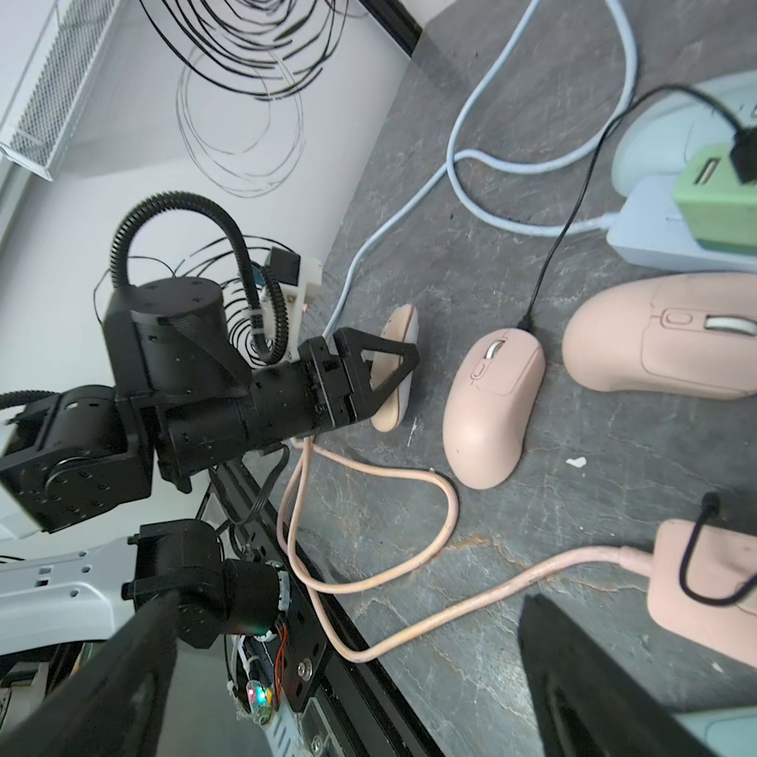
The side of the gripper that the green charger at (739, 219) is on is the right.
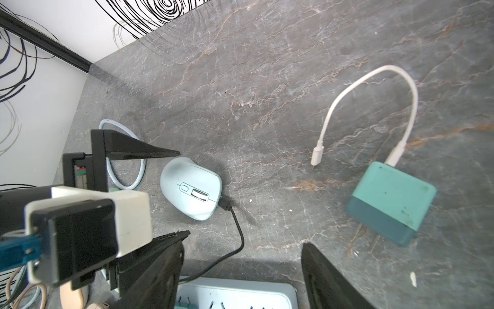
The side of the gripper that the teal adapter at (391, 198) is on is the right.
